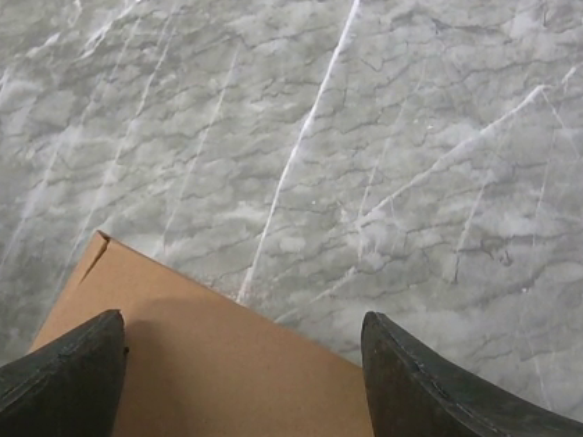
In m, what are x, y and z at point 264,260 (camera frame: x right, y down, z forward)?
(-0.011, 0.017, 0.219)

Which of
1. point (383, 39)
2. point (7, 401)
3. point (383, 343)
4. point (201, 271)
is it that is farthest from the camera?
point (383, 39)

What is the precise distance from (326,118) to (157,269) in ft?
0.36

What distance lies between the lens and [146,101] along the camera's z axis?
9.61 inches

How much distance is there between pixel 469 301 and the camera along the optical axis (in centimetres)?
20.7

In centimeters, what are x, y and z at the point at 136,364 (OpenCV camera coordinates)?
(-4.3, 4.0, 14.7)

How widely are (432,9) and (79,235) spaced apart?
0.588ft

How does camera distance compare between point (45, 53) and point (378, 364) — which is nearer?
point (378, 364)

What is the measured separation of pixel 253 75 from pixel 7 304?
0.475ft

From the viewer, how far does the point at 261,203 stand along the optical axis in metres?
0.23

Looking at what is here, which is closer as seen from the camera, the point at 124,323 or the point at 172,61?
the point at 124,323

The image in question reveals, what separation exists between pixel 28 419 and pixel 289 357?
0.249ft

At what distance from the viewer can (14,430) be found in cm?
7.9

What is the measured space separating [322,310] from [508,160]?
0.09 meters

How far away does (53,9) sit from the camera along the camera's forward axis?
0.26 metres

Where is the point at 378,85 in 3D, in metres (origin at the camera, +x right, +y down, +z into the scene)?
(0.036, -0.055, 0.235)

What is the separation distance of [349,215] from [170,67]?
0.348 feet

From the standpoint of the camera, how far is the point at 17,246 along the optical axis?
0.23 meters

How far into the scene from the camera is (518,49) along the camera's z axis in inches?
9.18

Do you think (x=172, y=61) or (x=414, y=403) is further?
(x=172, y=61)

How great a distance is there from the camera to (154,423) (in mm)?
141

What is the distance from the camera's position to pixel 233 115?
238 mm

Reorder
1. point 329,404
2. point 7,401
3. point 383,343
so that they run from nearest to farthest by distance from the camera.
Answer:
point 7,401 → point 383,343 → point 329,404
